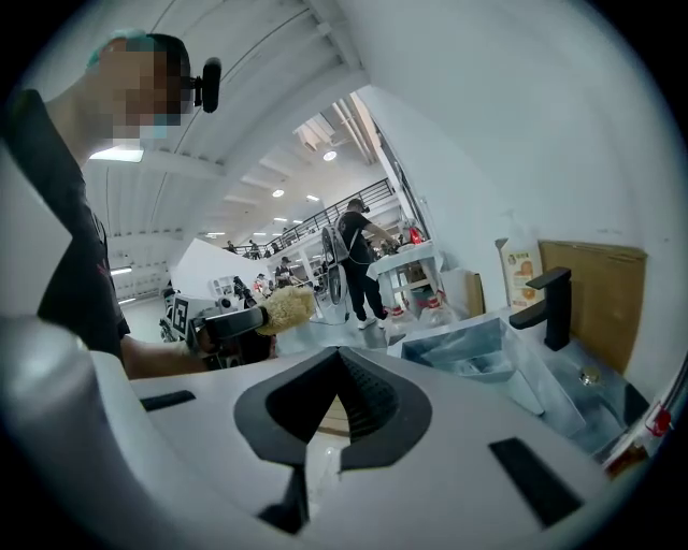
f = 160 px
deeper object, the scrubber @ <284, 308> vs the point at <289, 181> ... point at <289, 181>
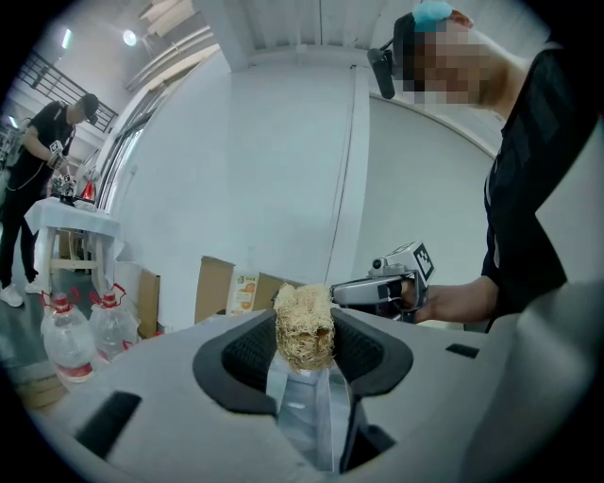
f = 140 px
deeper object, the scrubber @ <305, 324> vs the point at <242, 144> ... point at <242, 144>
